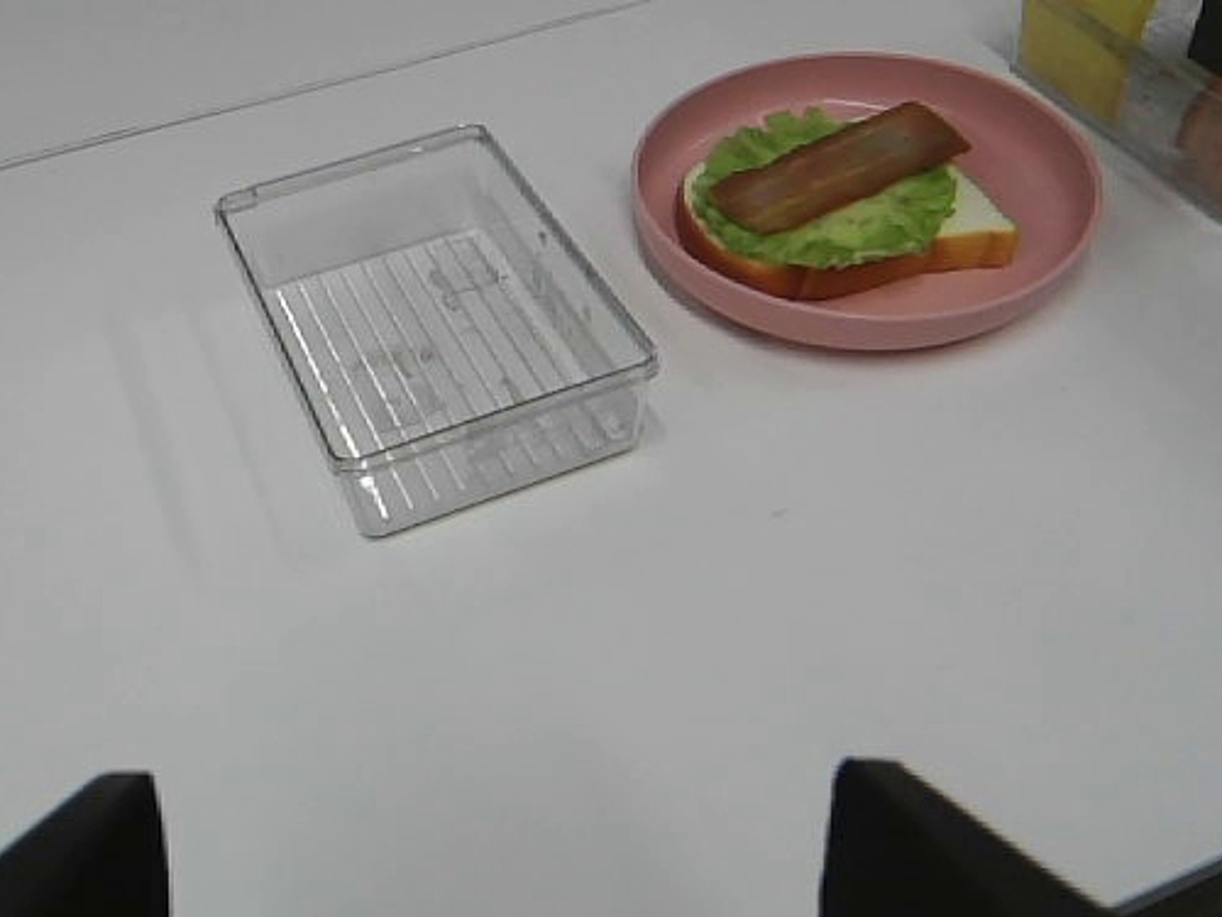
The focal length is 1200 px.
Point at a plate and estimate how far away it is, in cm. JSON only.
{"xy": [1027, 157], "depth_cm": 57.6}
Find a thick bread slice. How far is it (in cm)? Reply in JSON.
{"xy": [978, 238], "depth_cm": 53.6}
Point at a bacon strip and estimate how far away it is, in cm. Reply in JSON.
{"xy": [849, 165], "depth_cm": 55.4}
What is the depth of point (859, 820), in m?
0.110
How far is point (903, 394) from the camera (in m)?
0.507
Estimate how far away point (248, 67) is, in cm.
71.4
